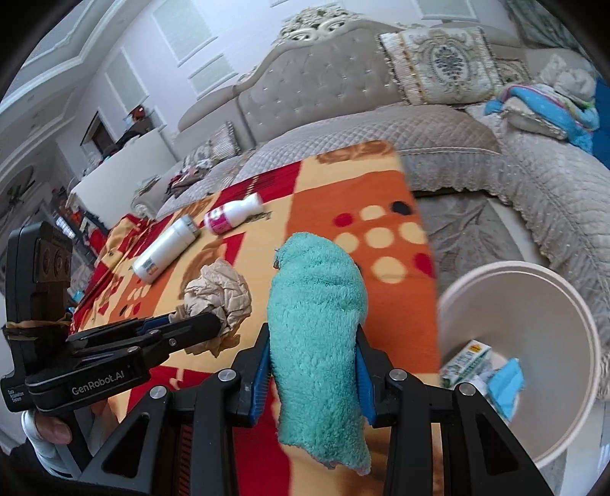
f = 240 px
Which has the lower depth value, pixel x=191, y=246 or pixel x=353, y=226? Answer in a sentence.

Pixel x=353, y=226 is the nearer one.

depth of pixel x=311, y=366
Tell me briefly.

Depth: 86 mm.

Pixel x=484, y=254 nearer to the lens than pixel x=204, y=256?

no

From the camera's point of view, is pixel x=242, y=440 or pixel x=284, y=158 farther away? Answer in a sentence.

My answer is pixel x=284, y=158.

